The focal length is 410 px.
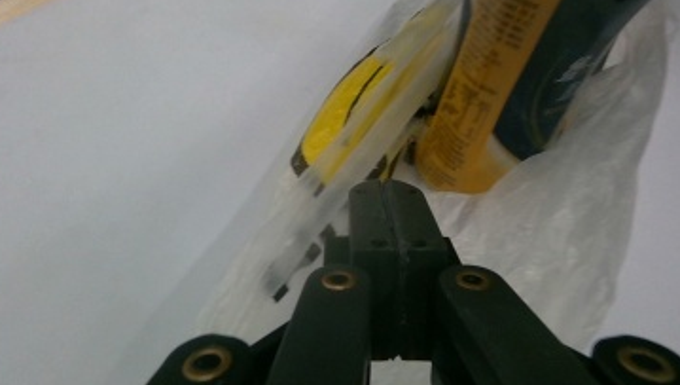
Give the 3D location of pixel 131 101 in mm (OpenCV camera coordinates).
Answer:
(-123, -54, 242)

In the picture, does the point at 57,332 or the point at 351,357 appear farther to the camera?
the point at 57,332

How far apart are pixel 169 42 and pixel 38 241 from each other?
0.152 m

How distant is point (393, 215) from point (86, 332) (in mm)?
146

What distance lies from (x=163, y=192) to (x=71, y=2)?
0.194 m

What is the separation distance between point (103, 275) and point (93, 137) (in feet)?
0.281

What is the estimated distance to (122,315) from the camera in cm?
17.2

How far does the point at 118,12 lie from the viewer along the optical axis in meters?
0.291

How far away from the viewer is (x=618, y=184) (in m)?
0.212

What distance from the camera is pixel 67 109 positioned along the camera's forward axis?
0.236m

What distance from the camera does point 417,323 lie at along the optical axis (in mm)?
80

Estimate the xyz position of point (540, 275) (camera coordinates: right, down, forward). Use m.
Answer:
(0.092, 0.038, 0.187)

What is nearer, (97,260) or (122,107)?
(97,260)

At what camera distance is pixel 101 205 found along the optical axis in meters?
0.201

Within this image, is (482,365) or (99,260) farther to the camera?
(99,260)

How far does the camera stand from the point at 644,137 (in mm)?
233

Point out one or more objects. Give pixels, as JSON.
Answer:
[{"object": "smaller yellow packet", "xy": [358, 118]}]

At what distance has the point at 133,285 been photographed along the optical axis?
7.07 inches
